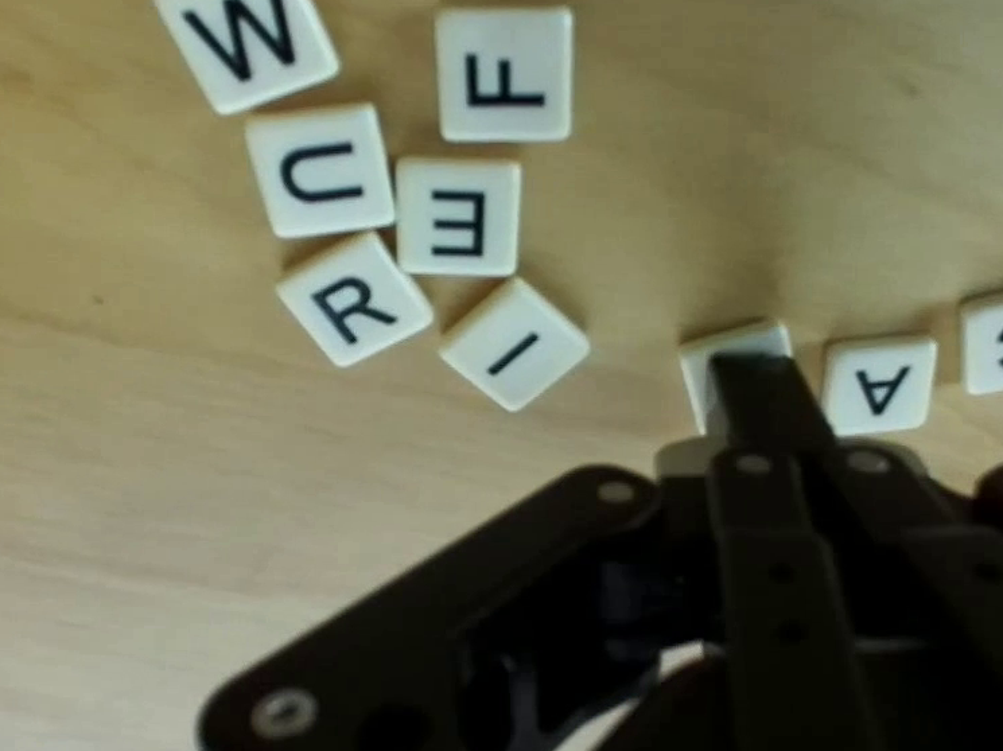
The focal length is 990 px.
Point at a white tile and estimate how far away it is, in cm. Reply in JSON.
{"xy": [236, 7], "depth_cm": 13.1}
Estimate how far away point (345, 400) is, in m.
0.170
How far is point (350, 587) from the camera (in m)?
0.194
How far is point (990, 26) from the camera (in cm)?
14.6
